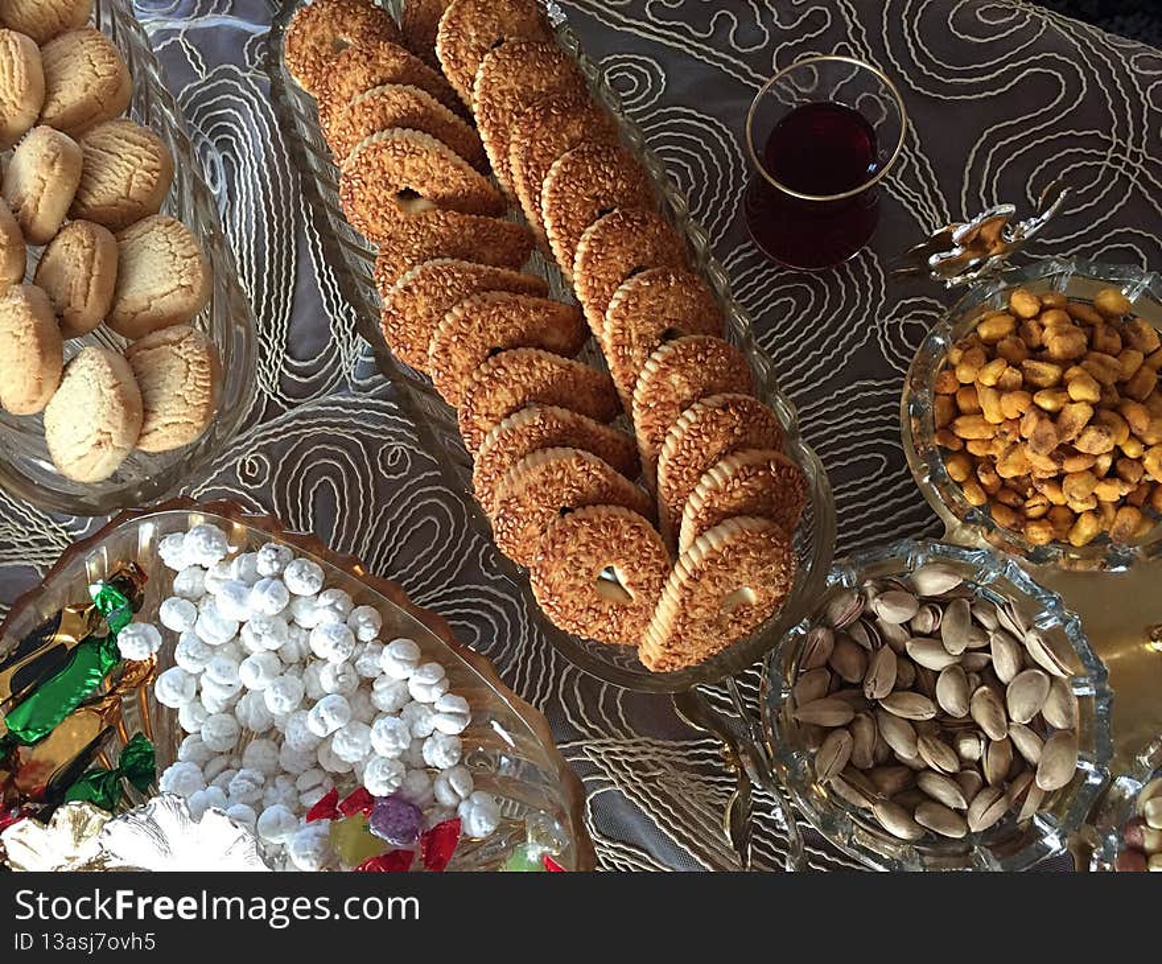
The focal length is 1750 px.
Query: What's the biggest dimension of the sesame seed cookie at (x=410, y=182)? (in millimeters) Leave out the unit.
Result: 62
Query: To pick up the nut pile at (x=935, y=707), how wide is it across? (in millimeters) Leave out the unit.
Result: 111
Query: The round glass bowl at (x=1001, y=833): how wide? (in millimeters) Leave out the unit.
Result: 127
